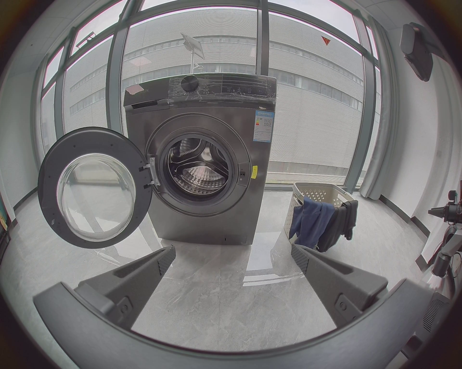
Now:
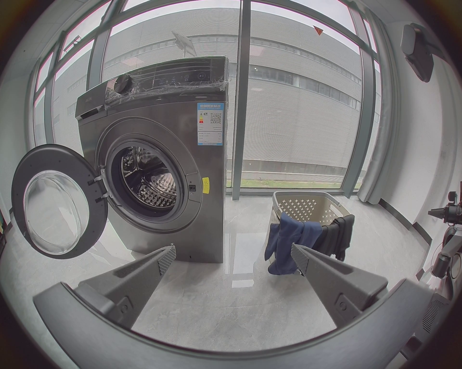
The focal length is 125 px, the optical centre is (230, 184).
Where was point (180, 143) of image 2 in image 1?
[238, 138]
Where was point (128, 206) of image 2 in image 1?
[173, 192]
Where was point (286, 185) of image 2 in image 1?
[295, 181]
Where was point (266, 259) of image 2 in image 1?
[290, 238]
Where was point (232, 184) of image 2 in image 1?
hidden
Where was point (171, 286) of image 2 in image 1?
[208, 267]
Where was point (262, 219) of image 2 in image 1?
[278, 209]
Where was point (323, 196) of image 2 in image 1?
[331, 188]
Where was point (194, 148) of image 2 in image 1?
[249, 142]
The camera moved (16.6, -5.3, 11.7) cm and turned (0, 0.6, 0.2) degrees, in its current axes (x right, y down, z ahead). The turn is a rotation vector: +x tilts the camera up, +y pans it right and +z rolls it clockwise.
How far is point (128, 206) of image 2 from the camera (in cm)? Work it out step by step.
Same point in image 1: (173, 192)
Lens distortion: too large to triangulate
Estimated depth ≈ 43.2 cm
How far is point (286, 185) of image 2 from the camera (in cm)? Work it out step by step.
Same point in image 1: (295, 181)
Lens distortion: small
Corrected for the turn = (295, 181) rotated by (0, -0.6, -0.2) degrees = (293, 181)
Parallax in x = 293 − 286 = 7 px, too small to triangulate
Estimated depth ≈ 134.8 cm
